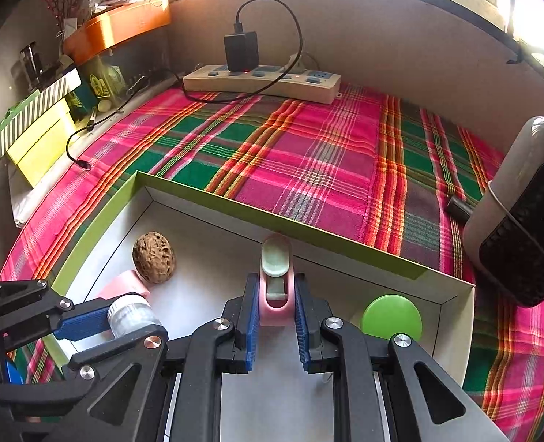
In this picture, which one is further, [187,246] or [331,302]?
[187,246]

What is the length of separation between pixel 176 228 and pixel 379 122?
0.851 feet

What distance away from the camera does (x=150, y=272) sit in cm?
11.6

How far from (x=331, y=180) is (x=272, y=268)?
0.10 m

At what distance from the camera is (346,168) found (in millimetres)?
191

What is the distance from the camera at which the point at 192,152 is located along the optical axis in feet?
0.70

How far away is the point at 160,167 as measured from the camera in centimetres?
20.4

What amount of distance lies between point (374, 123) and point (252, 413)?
30.5cm

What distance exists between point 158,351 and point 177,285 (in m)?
0.08

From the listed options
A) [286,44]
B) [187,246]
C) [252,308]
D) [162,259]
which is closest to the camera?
[252,308]

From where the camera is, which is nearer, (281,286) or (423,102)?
(281,286)

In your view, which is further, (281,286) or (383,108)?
(383,108)

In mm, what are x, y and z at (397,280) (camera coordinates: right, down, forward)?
(73, 35, 113)

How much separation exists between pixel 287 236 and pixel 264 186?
0.214ft

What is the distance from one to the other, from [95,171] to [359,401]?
320mm

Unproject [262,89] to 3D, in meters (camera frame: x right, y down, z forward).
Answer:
(-0.013, -0.176, 0.265)

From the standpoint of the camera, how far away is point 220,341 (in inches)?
2.78

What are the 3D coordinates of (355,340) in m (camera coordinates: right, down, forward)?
(0.029, 0.042, 0.067)

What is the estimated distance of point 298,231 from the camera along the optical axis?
119 millimetres

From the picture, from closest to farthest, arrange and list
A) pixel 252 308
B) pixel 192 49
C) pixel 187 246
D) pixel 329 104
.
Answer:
pixel 252 308, pixel 187 246, pixel 329 104, pixel 192 49

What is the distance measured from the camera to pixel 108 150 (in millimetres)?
237

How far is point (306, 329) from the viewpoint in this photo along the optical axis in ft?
0.25

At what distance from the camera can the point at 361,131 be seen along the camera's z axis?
0.23 metres
